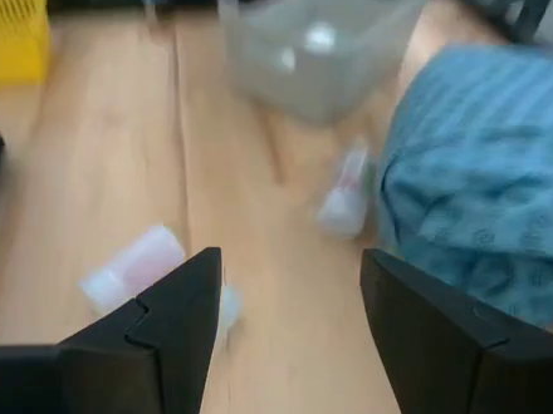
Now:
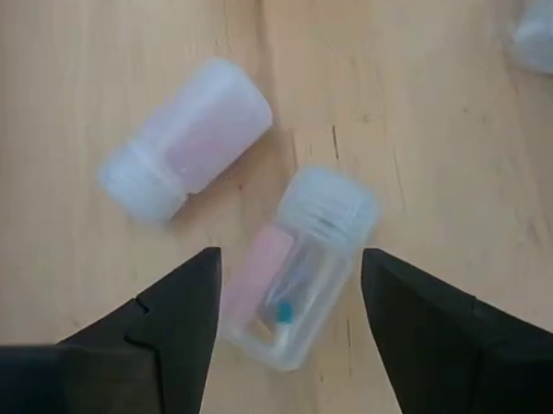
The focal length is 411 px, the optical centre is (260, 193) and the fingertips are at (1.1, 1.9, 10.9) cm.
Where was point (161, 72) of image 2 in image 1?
[123, 238]
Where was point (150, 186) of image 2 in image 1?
[111, 290]
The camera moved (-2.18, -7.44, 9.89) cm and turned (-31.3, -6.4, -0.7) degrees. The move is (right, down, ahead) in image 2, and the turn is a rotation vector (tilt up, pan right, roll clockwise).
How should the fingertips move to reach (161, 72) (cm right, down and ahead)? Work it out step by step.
Match in image 1: (123, 238)
Lens distortion: small
Without the rotation = (123, 238) rotated by (31.3, 6.4, 0.7) degrees = (164, 1)
Disparity in y = 1 - 72 = -71 px
Pixels from centre = 1 - 193 = -192 px
Depth = (focal length · move down - pixels from centre · move ahead) / disparity = (411 · (-7.44) - (-192) · 9.89) / (-71) = (-3057.84 - (-1898.88)) / (-71) = -1158.96 / (-71) = 16.3 cm
Right of the camera = (x - centre x) · depth / focal length = (161 - 260) · 16.3 / 411 = -3.9 cm
Down from the camera = (y - centre y) · depth / focal length = (72 - 193) · 16.3 / 411 = -4.8 cm
From the fingertips = (right, down, depth) - fingertips = (-3.9, -4.8, 16.3) - (1.1, 1.9, 10.9) = (-5.0, -6.7, 5.4) cm
Between the fingers? no
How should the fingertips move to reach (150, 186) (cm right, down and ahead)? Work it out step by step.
Match in image 1: (111, 290)
Lens distortion: small
Without the rotation = (111, 290) rotated by (31.3, 6.4, 0.7) degrees = (159, 58)
Disparity in y = 58 - 186 = -128 px
Pixels from centre = 58 - 193 = -135 px
Depth = (focal length · move down - pixels from centre · move ahead) / disparity = (411 · (-7.44) - (-135) · 9.89) / (-128) = (-3057.84 - (-1335.15)) / (-128) = -1722.69 / (-128) = 13.5 cm
Right of the camera = (x - centre x) · depth / focal length = (150 - 260) · 13.5 / 411 = -3.6 cm
Down from the camera = (y - centre y) · depth / focal length = (186 - 193) · 13.5 / 411 = -0.2 cm
From the fingertips = (right, down, depth) - fingertips = (-3.6, -0.2, 13.5) - (1.1, 1.9, 10.9) = (-4.7, -2.1, 2.6) cm
Between the fingers? no
